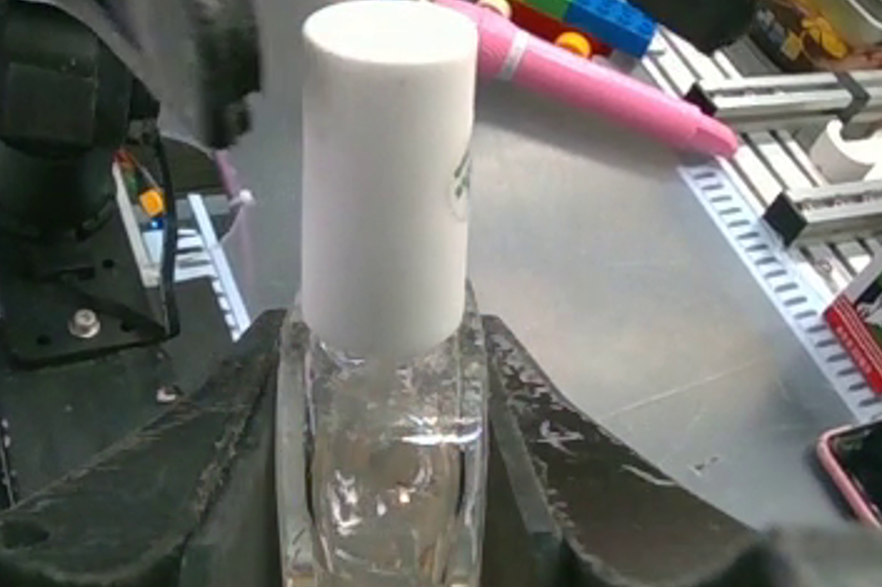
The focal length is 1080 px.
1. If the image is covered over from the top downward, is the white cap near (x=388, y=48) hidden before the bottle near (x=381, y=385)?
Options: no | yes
yes
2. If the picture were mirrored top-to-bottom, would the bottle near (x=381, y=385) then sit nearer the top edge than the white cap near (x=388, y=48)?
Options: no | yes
yes
